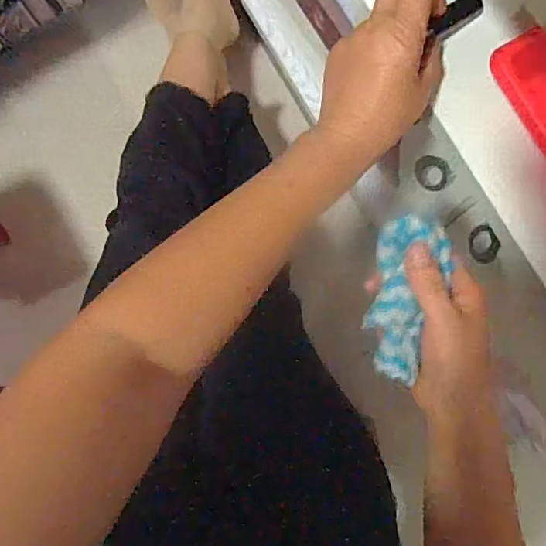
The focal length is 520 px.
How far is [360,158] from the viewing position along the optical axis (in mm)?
356

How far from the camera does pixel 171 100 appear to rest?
665 millimetres

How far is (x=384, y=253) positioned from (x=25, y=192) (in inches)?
29.01

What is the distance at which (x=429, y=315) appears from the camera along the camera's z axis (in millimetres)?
344

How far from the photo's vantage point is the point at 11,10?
72.9cm

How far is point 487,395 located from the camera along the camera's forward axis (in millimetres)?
349

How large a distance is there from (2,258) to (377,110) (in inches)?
30.16

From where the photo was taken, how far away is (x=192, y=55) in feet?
2.456

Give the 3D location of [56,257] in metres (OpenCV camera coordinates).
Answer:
(-0.404, -0.028, 0.963)

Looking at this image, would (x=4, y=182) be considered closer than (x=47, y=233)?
Yes

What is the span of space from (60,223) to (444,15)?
78.0 centimetres

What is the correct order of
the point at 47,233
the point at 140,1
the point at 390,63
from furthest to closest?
the point at 47,233 → the point at 140,1 → the point at 390,63

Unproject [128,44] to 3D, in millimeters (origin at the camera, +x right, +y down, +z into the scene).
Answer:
(-243, -384, 869)

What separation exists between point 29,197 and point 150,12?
37.2 centimetres

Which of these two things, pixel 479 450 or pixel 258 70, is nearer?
pixel 479 450

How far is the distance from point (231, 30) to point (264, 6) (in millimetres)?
63

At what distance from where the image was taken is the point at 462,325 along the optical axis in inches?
13.52

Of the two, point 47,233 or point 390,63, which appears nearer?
point 390,63

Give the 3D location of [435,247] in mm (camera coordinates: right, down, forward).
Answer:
(113, -18, 359)

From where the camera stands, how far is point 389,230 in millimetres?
362

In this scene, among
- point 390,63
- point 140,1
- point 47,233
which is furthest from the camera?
point 47,233

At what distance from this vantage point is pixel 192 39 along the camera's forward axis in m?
0.744

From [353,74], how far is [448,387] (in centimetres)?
22.0
